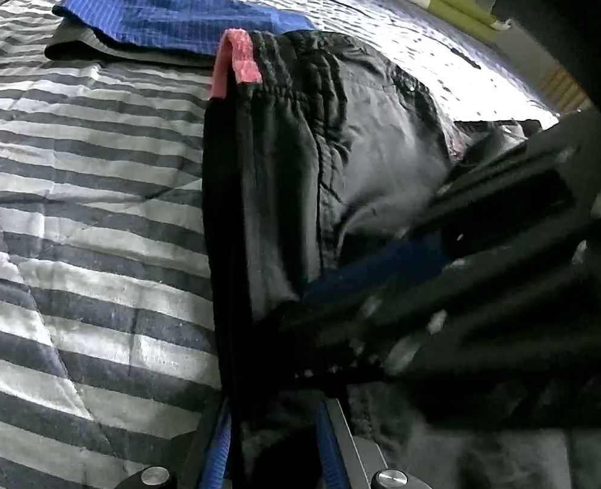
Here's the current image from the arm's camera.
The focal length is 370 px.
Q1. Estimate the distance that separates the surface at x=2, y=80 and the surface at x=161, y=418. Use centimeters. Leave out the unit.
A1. 27

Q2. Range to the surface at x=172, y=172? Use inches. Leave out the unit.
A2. 7

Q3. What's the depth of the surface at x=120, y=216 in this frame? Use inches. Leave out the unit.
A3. 6

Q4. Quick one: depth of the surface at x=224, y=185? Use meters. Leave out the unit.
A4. 0.19

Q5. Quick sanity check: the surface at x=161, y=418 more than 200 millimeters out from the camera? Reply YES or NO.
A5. NO

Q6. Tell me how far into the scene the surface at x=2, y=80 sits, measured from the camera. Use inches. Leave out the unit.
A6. 8

